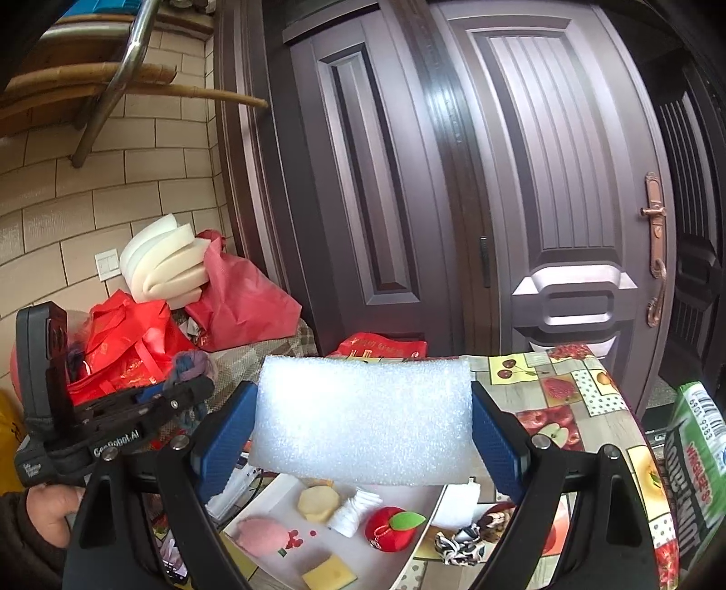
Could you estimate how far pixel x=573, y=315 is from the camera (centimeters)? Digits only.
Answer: 76.1
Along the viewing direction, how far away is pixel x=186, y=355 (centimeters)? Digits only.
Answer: 18.4
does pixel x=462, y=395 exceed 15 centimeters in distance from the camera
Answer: No
